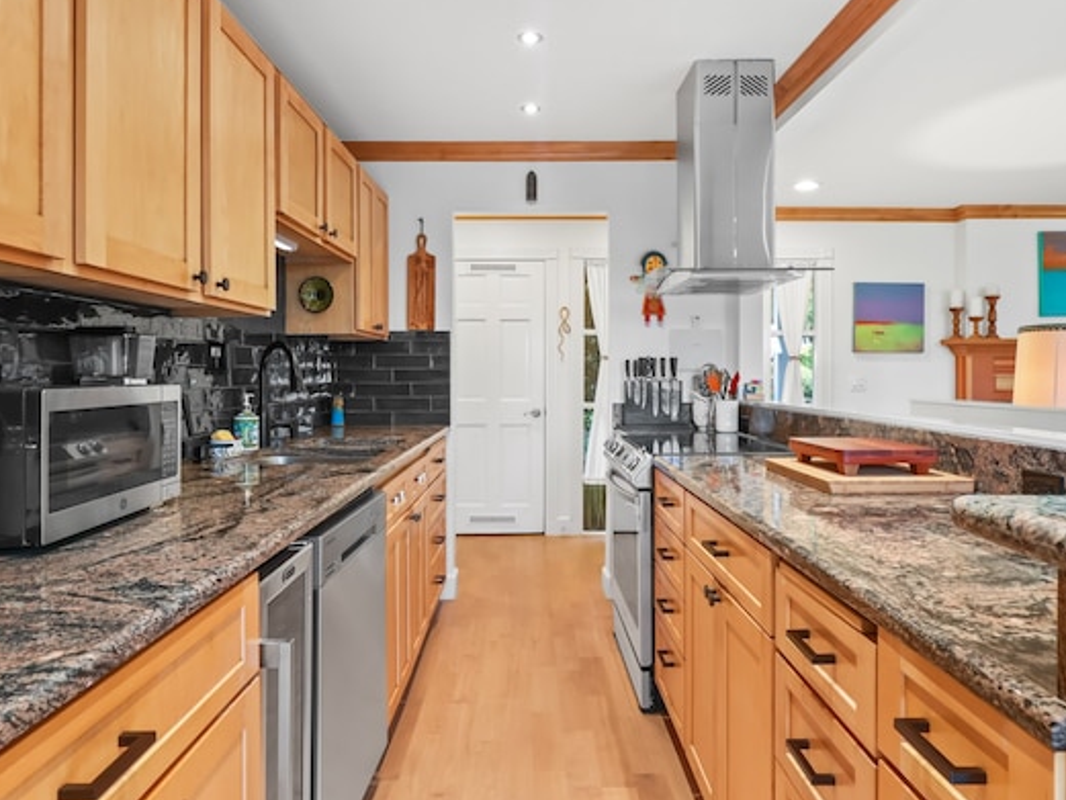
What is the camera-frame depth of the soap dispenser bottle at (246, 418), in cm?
248.0
